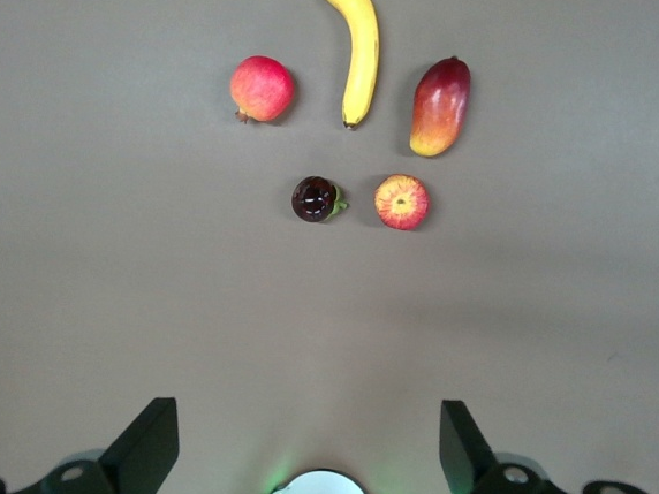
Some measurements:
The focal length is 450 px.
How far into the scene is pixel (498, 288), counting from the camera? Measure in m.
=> 0.636
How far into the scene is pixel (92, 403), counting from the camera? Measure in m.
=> 0.746
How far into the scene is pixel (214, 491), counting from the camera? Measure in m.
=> 0.754
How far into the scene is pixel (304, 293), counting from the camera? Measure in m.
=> 0.668
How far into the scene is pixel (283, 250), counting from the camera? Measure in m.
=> 0.659
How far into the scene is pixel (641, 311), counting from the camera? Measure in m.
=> 0.620
